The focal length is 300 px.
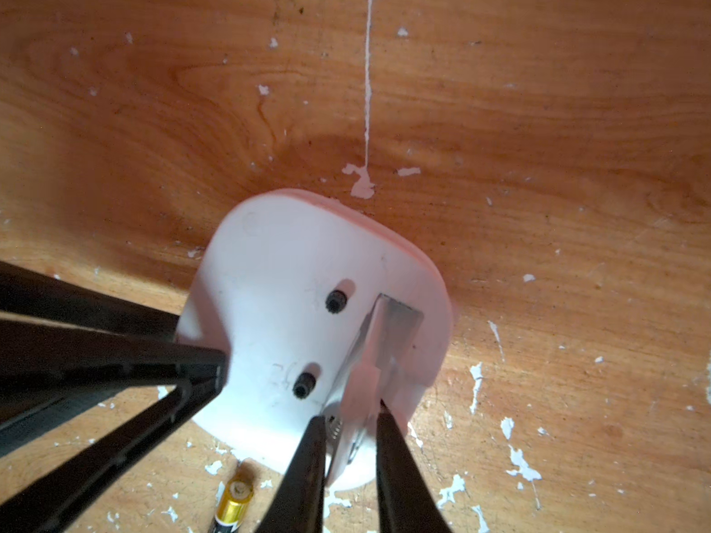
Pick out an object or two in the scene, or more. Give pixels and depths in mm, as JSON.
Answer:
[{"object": "clock", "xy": [286, 275], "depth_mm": 102}]

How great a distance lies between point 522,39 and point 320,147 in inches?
3.69

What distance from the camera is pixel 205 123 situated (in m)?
0.137

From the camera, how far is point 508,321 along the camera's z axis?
140 mm

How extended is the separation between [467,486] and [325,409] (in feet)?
0.324

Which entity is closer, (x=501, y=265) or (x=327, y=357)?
(x=327, y=357)

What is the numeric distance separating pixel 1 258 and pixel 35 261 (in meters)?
0.018

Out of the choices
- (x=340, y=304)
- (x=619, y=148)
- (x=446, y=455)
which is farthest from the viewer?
(x=446, y=455)

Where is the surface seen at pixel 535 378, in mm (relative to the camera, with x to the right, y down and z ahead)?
(83, 48, 142)

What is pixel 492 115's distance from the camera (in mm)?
129

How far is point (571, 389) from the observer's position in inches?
5.59

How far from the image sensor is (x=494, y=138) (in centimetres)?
13.0

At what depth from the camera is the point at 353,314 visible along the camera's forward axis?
101 millimetres

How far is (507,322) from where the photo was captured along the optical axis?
5.50 inches

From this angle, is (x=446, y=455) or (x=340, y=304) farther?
(x=446, y=455)

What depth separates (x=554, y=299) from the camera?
13.7 cm

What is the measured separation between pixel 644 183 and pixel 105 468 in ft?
0.691

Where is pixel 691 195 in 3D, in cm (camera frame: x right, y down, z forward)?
(14.1, -2.8, 12.8)
